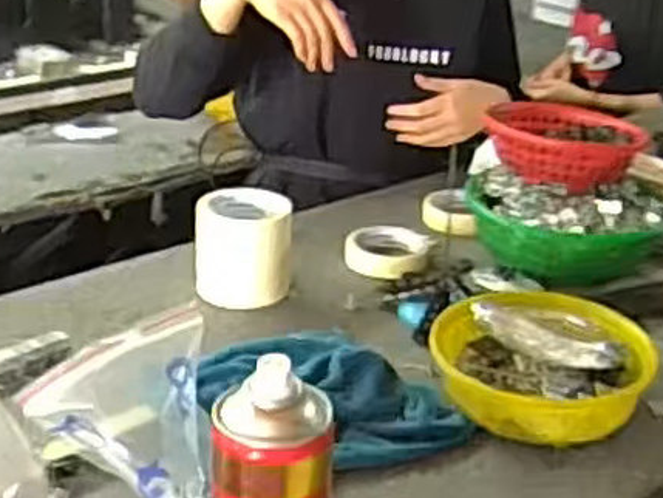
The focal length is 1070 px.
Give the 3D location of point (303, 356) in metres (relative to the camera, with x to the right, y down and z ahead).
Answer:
(-0.024, 0.097, 0.975)

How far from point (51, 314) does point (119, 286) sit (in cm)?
8.3

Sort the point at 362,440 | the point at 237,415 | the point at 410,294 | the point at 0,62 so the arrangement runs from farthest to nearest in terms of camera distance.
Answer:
the point at 0,62 → the point at 410,294 → the point at 362,440 → the point at 237,415

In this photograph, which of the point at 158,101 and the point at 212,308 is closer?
the point at 212,308

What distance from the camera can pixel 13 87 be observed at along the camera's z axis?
2.075 meters

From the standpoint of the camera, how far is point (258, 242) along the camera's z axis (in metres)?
1.161

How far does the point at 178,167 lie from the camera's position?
188.4 centimetres

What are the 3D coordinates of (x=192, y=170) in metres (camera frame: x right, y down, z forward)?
(-0.241, -0.137, 1.896)

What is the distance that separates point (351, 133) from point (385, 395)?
73.1cm

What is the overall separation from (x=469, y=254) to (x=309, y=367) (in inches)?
14.12

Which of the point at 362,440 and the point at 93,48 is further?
the point at 93,48

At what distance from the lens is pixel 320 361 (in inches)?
37.81

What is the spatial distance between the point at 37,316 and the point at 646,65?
1687 millimetres

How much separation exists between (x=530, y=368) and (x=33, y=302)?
540mm

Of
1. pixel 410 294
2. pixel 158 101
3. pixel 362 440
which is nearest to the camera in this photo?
pixel 362 440

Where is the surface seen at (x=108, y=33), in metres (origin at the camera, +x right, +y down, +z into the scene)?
(-0.460, -0.449, 2.272)

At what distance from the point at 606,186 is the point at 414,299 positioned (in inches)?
13.23

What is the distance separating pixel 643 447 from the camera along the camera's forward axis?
0.922m

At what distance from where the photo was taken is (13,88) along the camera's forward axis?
81.72 inches

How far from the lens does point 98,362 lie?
774 millimetres

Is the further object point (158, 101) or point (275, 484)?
point (158, 101)

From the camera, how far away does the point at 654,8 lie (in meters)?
2.399

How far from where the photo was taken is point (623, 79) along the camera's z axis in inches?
95.94
